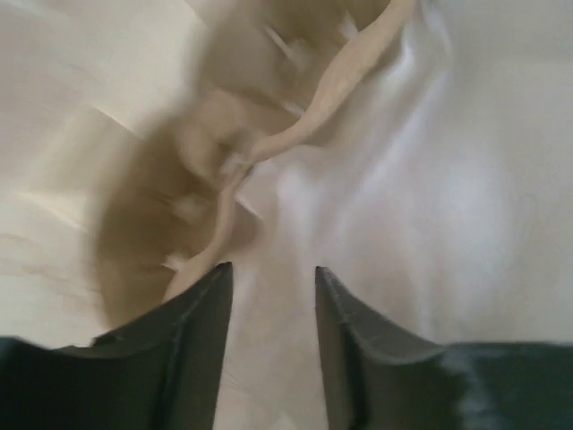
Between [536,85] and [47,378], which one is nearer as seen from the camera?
[47,378]

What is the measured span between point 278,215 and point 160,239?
2.11 inches

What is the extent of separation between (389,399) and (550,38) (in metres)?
0.223

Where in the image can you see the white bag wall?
[430, 180]

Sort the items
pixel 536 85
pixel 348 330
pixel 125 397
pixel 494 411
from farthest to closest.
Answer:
pixel 536 85 > pixel 348 330 > pixel 125 397 > pixel 494 411

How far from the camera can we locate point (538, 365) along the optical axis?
32 mm

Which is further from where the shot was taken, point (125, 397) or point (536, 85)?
point (536, 85)

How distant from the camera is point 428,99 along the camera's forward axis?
0.148 m

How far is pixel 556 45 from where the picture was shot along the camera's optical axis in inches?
7.34

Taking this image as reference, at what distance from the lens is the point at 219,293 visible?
11.7 centimetres

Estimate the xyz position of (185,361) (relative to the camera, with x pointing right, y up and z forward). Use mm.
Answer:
(-23, -32, 76)

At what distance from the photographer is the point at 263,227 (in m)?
0.157

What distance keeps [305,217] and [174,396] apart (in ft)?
0.329

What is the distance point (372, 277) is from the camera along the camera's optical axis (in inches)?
6.08

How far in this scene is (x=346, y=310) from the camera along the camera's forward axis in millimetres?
95

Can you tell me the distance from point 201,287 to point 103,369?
7.2cm

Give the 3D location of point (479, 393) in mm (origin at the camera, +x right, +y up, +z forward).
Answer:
(17, -16, 31)

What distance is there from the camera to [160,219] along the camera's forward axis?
0.512ft
